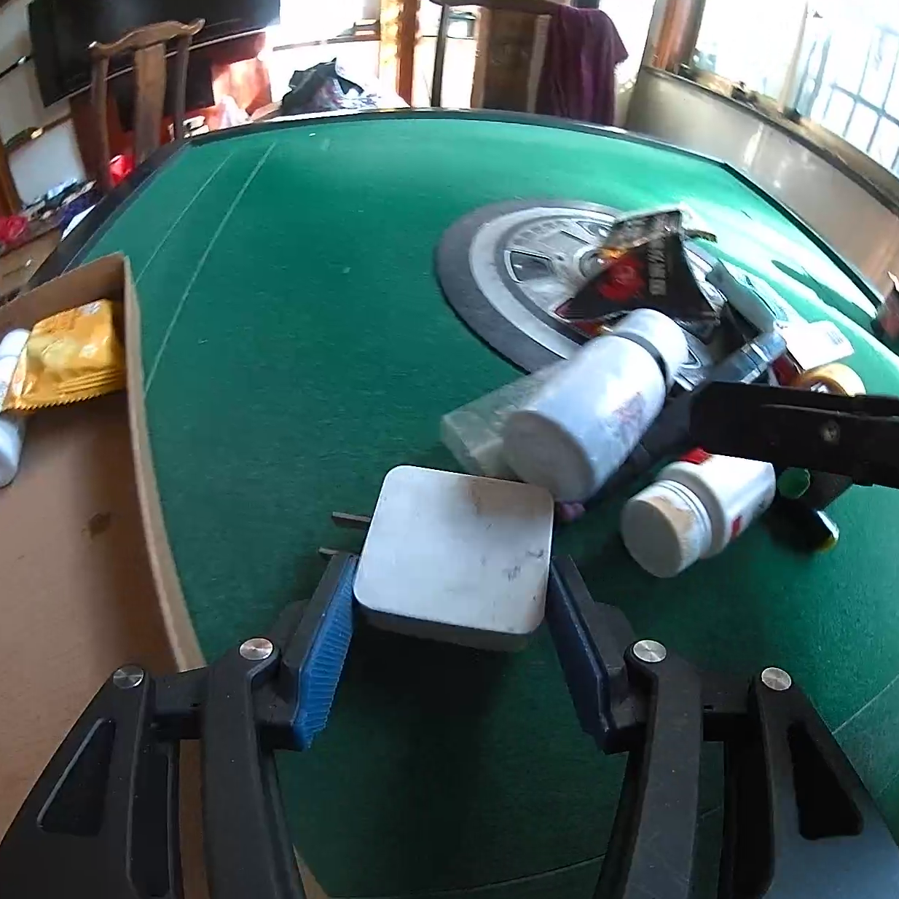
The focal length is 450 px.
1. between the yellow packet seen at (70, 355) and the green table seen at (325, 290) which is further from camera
green table
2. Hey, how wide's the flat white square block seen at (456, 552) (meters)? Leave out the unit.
0.048
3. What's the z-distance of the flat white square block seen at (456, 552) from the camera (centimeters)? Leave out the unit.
11.3
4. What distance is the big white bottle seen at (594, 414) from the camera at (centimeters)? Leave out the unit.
12.3
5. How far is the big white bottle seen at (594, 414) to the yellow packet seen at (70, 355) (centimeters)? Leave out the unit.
21.0
